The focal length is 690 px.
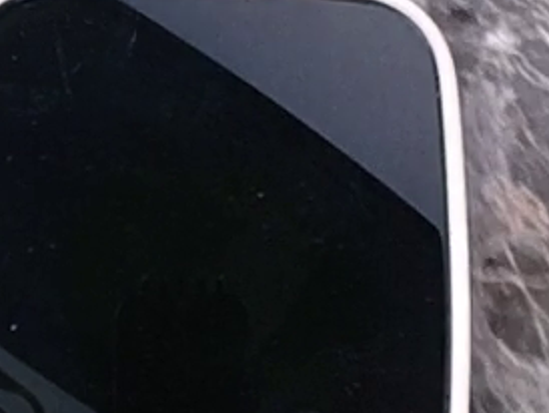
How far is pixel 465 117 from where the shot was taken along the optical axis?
0.114 meters

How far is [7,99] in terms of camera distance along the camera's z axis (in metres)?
0.089

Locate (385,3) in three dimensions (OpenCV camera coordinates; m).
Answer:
(0.017, -0.031, 0.100)

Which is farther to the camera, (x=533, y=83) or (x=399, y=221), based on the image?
(x=533, y=83)

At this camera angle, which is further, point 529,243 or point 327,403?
point 529,243

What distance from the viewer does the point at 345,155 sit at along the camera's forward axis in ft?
0.306

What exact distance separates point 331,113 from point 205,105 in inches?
0.68

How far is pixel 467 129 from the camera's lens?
0.114 m

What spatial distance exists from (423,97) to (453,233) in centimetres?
2.0

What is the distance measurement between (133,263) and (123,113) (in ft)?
0.067

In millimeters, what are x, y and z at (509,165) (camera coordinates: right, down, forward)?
(40, -7, 112)

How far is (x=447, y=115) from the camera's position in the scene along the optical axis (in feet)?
0.317

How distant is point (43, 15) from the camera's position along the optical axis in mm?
92

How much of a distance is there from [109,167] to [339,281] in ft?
0.111

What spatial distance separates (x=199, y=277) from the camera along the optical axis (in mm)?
87

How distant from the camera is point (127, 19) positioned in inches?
3.69

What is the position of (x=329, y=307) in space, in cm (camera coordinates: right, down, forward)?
(0.7, 1.3, 8.8)

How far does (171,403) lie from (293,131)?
0.040 meters

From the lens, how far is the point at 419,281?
9.0cm

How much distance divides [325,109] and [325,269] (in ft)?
0.073
